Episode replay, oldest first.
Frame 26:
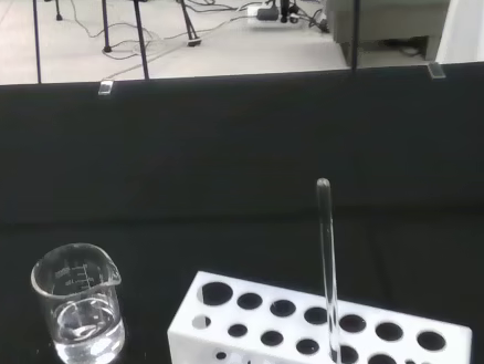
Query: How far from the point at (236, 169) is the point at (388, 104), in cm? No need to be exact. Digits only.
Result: 26
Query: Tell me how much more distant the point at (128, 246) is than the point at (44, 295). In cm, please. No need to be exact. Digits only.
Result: 19
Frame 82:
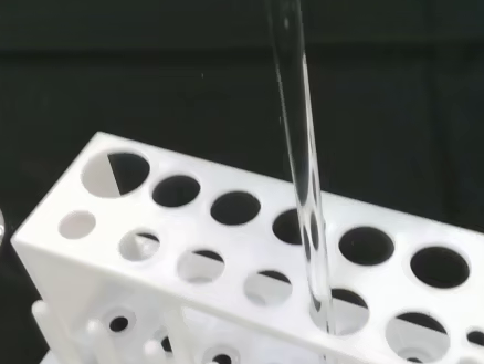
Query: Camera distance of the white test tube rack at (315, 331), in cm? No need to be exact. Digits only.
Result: 24
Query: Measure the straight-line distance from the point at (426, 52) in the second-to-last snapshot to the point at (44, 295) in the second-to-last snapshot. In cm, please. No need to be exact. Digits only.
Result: 230
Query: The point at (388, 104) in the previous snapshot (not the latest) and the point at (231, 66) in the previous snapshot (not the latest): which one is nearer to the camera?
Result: point at (388, 104) in the previous snapshot (not the latest)
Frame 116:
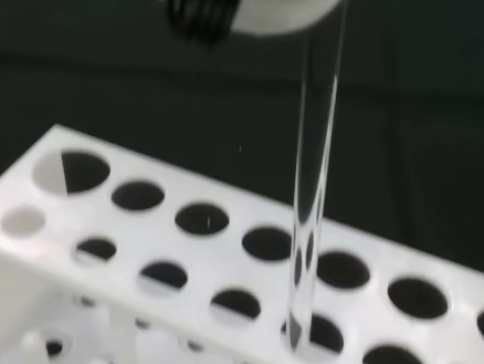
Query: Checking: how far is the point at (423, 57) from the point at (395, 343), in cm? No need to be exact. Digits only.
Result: 34
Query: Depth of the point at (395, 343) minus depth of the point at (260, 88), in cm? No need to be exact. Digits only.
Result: -25
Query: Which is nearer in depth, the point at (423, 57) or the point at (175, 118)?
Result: point at (175, 118)
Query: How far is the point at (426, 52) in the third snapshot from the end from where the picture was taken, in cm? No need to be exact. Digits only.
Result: 261
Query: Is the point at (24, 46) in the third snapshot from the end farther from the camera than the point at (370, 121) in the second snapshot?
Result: Yes
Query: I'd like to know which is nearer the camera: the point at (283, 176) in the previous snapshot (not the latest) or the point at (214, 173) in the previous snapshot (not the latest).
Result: point at (214, 173) in the previous snapshot (not the latest)
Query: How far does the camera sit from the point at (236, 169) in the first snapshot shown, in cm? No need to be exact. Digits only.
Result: 85
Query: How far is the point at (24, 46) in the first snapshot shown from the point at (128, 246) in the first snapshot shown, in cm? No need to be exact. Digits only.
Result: 236
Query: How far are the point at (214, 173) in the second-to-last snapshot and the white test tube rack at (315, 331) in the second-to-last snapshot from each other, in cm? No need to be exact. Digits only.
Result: 9
